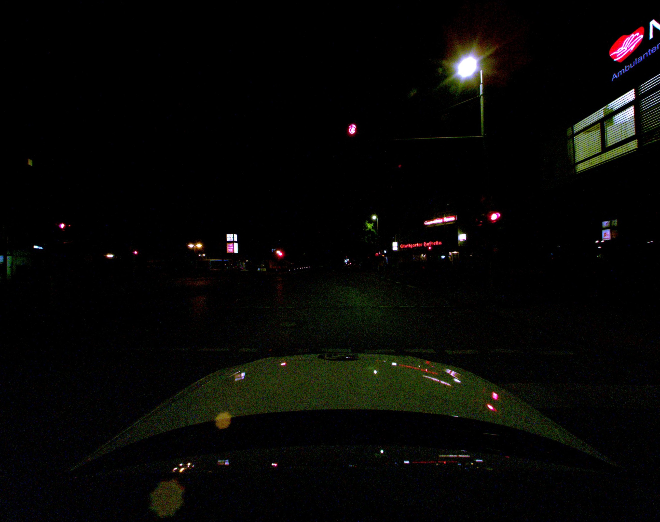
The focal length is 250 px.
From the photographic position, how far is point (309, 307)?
835cm

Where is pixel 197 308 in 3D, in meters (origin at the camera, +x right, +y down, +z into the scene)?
(-4.79, 1.68, 8.65)

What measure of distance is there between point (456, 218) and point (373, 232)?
11971mm

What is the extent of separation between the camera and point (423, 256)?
3971cm

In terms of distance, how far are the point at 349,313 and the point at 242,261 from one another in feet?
171

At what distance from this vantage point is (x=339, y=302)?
9051 millimetres

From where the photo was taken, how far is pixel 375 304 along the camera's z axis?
869cm

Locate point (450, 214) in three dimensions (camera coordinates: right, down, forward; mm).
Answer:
(15863, -6016, 33762)

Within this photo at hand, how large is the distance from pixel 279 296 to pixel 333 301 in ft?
10.2

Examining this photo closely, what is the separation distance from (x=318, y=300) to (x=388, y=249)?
43233mm

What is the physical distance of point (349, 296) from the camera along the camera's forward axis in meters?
10.7

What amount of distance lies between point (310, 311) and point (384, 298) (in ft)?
12.4

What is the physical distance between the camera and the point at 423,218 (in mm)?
37129

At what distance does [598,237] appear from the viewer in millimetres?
13576

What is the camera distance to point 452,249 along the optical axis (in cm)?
3585

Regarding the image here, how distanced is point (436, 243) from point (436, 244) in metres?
0.27

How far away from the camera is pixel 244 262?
5314 cm

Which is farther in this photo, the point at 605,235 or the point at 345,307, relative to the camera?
the point at 605,235

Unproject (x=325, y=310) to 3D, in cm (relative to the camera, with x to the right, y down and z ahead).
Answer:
(-28, 154, 755)
